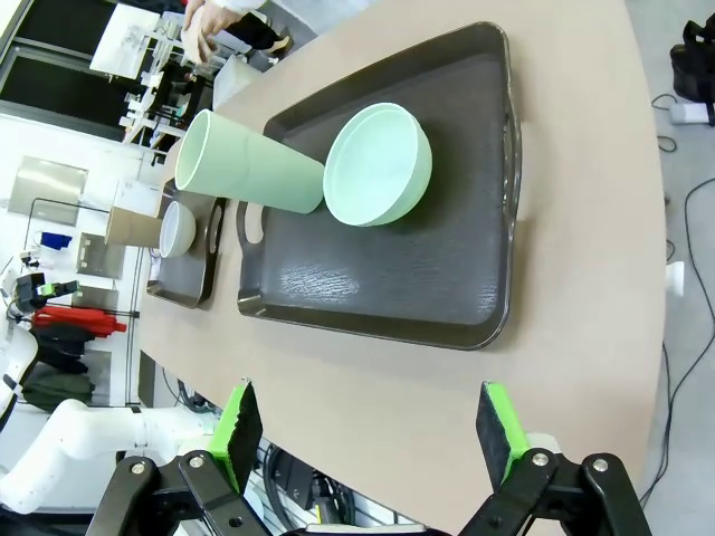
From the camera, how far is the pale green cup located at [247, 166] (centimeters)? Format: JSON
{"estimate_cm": 38.7}

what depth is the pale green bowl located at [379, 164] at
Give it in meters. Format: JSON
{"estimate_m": 0.401}

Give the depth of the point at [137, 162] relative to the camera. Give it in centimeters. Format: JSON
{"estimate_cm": 391.1}

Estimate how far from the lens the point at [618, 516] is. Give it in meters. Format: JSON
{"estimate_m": 0.068}

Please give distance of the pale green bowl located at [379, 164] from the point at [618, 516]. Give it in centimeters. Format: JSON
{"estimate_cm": 37.4}

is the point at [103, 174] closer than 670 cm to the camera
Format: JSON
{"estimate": true}

